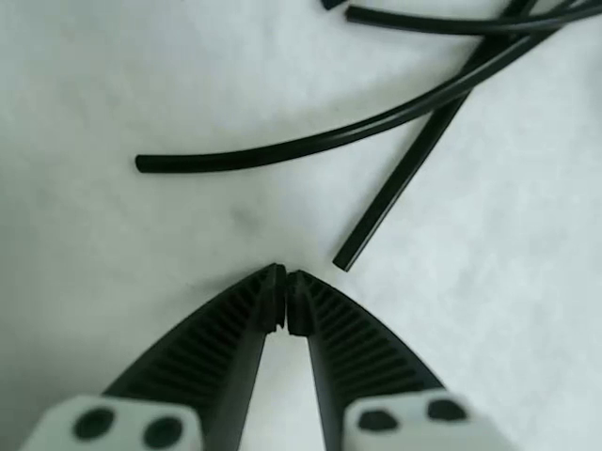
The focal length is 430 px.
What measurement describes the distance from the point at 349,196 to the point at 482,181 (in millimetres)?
43

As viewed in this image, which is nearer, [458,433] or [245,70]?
[458,433]

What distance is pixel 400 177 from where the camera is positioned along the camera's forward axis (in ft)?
0.423

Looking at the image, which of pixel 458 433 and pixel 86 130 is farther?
pixel 86 130

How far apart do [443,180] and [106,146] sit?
102mm

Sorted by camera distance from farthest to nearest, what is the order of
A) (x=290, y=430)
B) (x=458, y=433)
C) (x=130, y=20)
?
1. (x=290, y=430)
2. (x=130, y=20)
3. (x=458, y=433)

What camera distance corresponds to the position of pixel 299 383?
15.4cm

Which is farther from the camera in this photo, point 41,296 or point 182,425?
point 41,296

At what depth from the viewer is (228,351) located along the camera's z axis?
0.095 m

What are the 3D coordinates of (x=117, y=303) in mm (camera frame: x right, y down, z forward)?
(-58, 28, 140)

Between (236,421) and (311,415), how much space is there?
0.233 feet

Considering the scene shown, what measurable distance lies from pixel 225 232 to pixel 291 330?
0.118 ft

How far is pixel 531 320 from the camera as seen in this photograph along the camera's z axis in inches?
5.91

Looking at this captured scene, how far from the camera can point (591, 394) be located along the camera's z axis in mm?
158

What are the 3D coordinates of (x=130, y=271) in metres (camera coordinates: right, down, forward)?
(-0.053, 0.017, 0.136)

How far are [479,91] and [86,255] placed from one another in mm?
129

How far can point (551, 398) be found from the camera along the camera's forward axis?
0.160 m

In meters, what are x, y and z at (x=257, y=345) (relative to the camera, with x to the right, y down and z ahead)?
(-0.010, 0.033, 0.113)

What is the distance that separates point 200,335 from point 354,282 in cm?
6.2

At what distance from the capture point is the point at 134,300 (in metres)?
0.140

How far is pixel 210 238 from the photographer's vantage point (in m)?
0.133

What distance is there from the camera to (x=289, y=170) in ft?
0.418

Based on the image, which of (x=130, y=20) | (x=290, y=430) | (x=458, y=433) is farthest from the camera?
(x=290, y=430)
